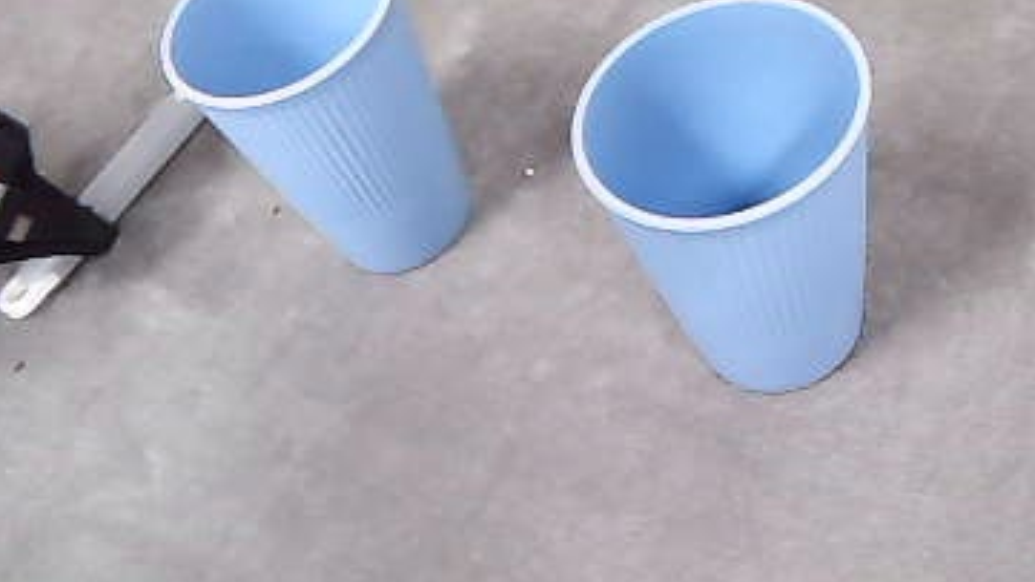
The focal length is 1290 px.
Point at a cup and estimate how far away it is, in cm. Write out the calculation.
Pixel: (288, 41)
Edges: (231, 141), (426, 72)
Size in pixels = √((426 − 231)² + (141 − 72)²) = 207 px
Physical size ≈ 6.9 cm
Distance from the camera = focal length × physical size / size in pixels = 1290 × 6.9 / 207 = 43.0 cm
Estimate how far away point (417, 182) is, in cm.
46.0
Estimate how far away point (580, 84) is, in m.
0.523
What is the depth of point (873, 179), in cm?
45.9
